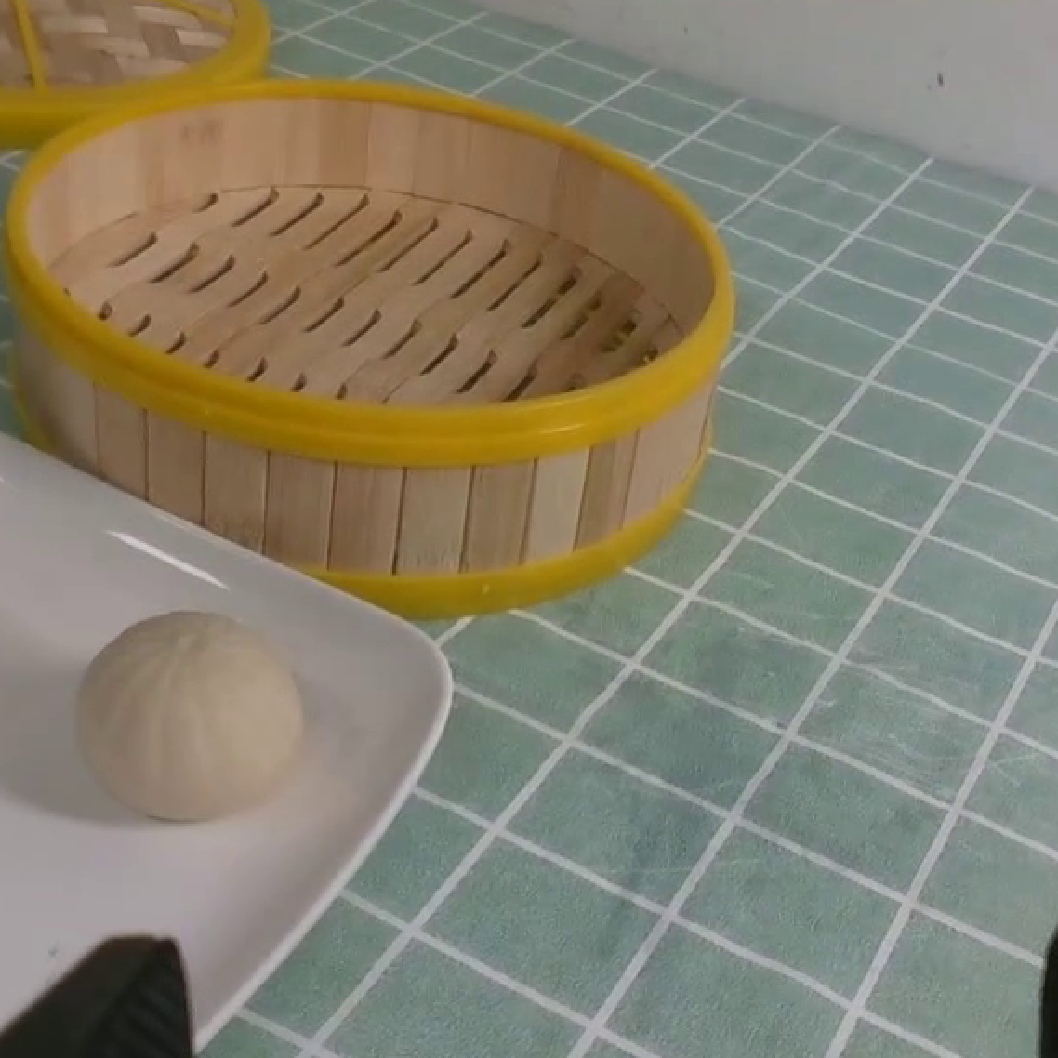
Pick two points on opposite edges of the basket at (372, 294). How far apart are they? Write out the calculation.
Actual size ~ 21.1 cm
Edges: (6, 249), (706, 424)
Size in the image = sqrt((706 - 6)**2 + (424 - 249)**2) = 722 px
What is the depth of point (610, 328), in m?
0.58
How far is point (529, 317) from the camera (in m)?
0.58
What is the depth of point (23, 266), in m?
0.48
